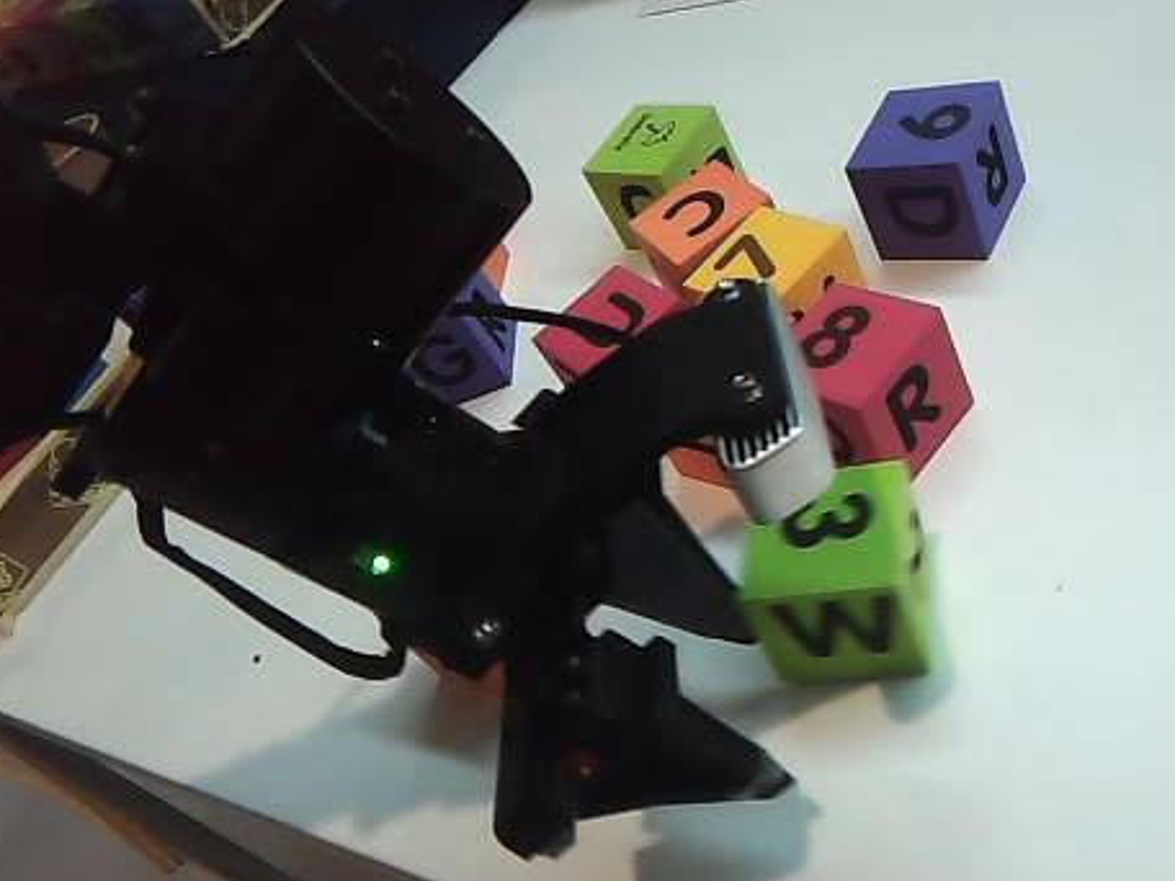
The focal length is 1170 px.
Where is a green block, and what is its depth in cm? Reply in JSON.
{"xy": [660, 145], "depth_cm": 55.4}
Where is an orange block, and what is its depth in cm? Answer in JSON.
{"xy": [689, 222], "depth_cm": 50.1}
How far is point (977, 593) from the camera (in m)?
0.39
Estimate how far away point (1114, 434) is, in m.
0.41
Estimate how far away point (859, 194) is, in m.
0.49
